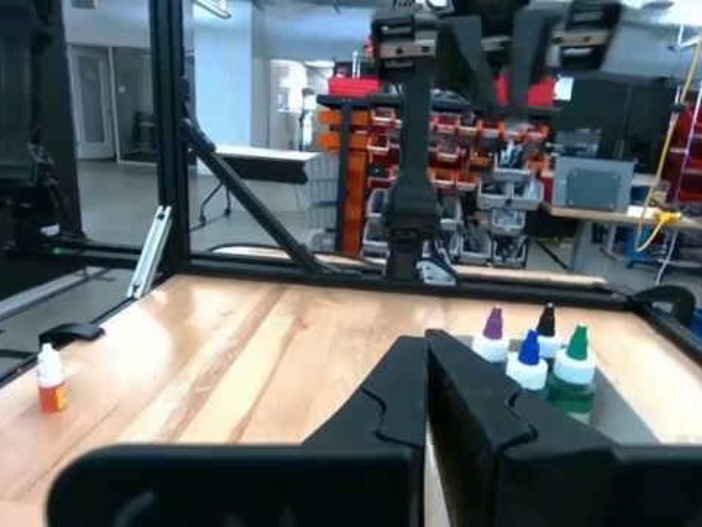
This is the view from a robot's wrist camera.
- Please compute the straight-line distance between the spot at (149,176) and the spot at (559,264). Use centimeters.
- 401.3 cm
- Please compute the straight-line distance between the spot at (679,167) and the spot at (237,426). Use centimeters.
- 395.8 cm
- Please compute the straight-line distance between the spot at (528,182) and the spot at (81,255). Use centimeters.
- 190.1 cm
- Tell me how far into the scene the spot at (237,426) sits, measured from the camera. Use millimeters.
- 400 mm
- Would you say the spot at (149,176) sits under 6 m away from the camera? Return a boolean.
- True
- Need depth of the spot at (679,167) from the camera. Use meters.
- 3.332 m
